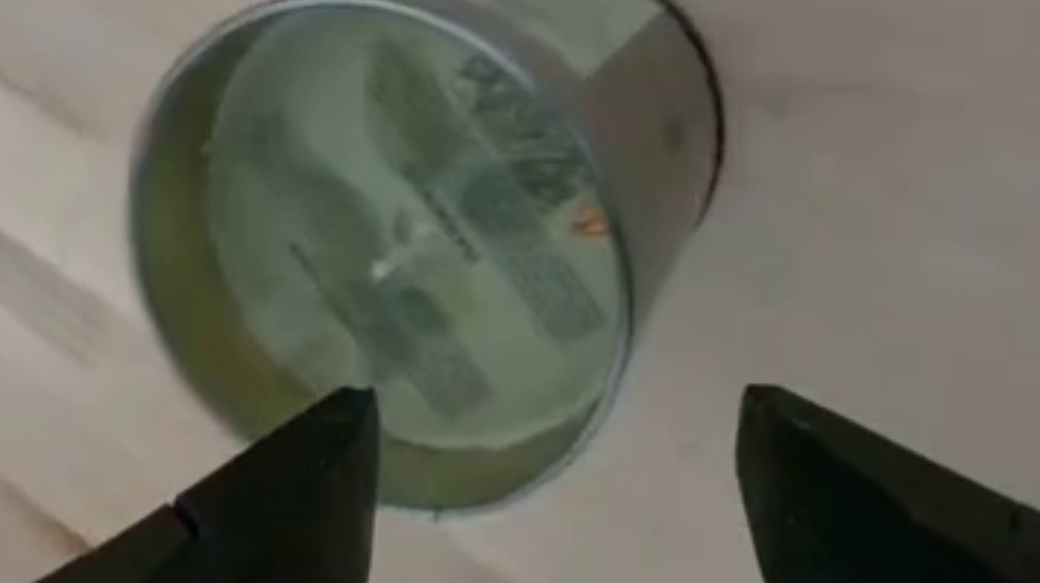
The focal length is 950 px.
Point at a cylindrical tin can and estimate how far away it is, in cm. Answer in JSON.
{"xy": [435, 136], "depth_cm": 13.7}
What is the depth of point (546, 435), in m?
0.142
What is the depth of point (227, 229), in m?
0.149
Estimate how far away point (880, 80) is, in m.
0.177
